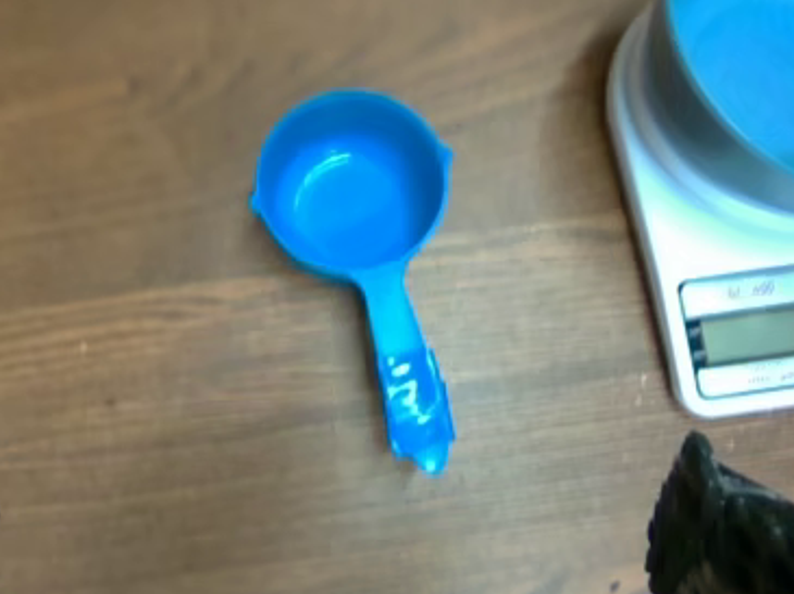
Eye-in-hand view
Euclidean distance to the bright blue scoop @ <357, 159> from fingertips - 11.1 inches
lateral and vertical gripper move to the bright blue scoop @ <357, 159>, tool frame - right: 0.5 inches, then down: 2.1 inches
